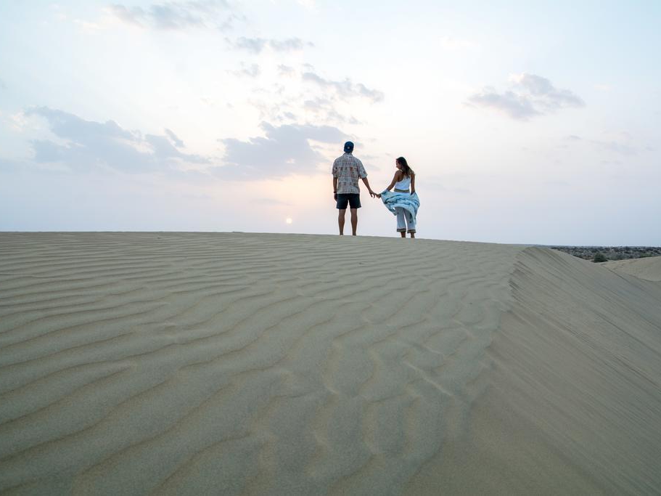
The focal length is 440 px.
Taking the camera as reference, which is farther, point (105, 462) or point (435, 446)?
point (435, 446)

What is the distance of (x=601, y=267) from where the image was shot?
9.54m

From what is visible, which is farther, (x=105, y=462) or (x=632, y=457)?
(x=632, y=457)

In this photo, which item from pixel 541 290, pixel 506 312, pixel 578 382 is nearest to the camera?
pixel 578 382

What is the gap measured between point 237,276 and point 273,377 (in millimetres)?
1897

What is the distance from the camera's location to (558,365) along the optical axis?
3052mm

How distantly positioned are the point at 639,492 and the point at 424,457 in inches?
40.3

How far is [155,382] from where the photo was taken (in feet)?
6.29

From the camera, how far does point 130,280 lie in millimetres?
3377

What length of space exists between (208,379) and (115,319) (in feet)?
2.82

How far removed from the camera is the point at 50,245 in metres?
4.80

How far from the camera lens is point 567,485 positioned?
5.73 feet

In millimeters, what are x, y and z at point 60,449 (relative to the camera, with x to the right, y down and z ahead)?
(-894, 666, 1487)

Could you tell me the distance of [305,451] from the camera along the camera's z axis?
164 centimetres

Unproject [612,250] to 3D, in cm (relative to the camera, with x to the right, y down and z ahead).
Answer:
(1539, 15, 2394)

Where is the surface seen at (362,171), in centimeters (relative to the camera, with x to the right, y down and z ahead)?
(74, -176, 1021)

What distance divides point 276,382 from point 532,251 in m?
7.63

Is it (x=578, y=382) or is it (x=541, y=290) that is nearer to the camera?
(x=578, y=382)

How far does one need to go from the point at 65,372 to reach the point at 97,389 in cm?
20

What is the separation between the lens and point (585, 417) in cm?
243

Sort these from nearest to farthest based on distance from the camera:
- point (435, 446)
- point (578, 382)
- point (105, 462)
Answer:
point (105, 462), point (435, 446), point (578, 382)

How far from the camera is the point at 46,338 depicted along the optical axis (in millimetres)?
2203

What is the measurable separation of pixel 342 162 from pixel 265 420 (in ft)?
28.7
